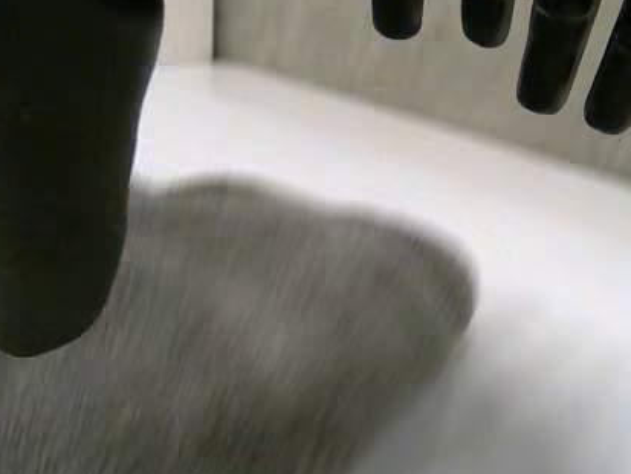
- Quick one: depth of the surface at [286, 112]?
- Approx. 26.0 in.
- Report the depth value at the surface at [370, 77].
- Approx. 28.9 in.
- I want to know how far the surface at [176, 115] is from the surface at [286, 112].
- Approx. 4.6 in.
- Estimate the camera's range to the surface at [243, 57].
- Approx. 34.3 in.
